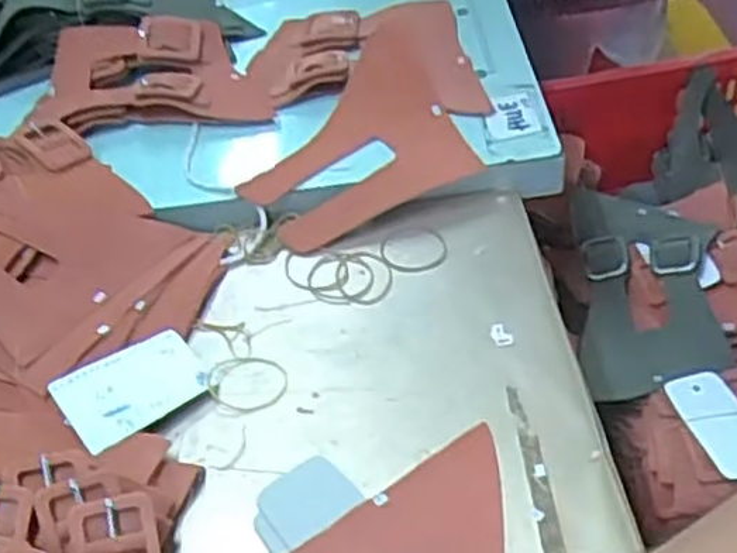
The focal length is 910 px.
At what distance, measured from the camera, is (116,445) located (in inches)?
21.66

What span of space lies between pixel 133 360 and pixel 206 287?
0.267 ft

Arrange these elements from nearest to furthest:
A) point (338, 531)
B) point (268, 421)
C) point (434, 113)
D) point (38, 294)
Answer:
point (338, 531) → point (268, 421) → point (38, 294) → point (434, 113)

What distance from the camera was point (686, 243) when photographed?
86.3 cm

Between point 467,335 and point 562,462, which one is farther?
point 467,335

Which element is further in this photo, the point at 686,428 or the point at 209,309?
the point at 686,428

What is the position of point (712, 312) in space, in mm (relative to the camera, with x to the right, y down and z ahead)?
(312, 33, 845)

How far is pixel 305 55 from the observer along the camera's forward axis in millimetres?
772

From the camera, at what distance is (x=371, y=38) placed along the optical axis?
0.773 meters

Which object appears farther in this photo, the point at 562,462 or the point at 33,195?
the point at 33,195

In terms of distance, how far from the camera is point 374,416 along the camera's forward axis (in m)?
0.567

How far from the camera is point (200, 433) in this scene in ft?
1.862

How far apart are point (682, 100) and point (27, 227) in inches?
29.93

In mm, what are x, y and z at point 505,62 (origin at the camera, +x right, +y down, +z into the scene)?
(114, -178, 767)

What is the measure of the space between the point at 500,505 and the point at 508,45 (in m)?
0.423

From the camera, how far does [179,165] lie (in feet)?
2.333

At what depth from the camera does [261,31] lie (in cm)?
83.5

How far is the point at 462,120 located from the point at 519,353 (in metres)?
0.213

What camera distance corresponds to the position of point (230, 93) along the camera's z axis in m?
0.746

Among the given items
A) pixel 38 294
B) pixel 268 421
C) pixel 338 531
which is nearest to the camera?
pixel 338 531

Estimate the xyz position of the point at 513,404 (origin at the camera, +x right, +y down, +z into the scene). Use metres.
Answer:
(0.089, 0.078, 0.563)

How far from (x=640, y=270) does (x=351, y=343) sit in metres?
0.379

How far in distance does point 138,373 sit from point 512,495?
0.248 metres
